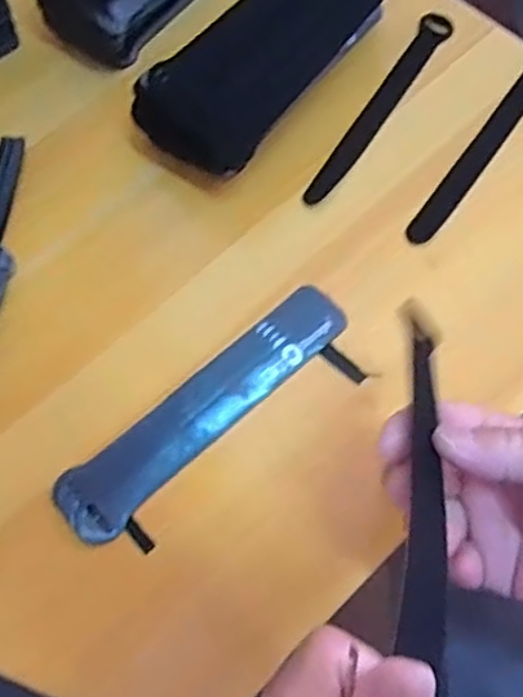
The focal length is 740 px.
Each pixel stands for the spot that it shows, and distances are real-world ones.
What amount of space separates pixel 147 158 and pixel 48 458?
22.3cm

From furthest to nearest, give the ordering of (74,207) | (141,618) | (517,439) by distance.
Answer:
(74,207)
(141,618)
(517,439)

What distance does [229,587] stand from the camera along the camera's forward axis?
41.7 cm

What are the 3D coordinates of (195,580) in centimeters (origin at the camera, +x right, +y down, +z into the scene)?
(-3.6, 13.0, 42.0)

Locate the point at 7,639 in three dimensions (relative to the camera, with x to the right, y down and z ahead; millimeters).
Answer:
(-136, 157, 411)

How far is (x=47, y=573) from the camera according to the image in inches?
16.68

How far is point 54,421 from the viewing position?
18.17 inches

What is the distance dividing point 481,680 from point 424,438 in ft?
0.88

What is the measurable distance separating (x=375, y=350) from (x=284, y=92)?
8.13 inches

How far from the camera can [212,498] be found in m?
0.43

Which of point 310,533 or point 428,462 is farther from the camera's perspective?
point 310,533

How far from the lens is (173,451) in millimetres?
444

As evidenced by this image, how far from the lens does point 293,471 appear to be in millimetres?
430

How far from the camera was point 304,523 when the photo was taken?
1.385 feet

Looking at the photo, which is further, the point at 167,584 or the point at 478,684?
the point at 478,684

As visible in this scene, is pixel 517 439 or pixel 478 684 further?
pixel 478 684

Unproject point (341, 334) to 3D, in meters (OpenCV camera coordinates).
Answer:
(0.051, -0.009, 0.465)

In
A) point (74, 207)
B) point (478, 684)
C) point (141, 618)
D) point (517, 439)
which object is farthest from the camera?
point (74, 207)

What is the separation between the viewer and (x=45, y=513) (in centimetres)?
43.8

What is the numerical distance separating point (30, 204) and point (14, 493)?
20.8cm

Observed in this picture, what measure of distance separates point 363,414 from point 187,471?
10.9 centimetres

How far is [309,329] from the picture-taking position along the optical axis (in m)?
0.46

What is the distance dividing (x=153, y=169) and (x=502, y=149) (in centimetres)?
25.2
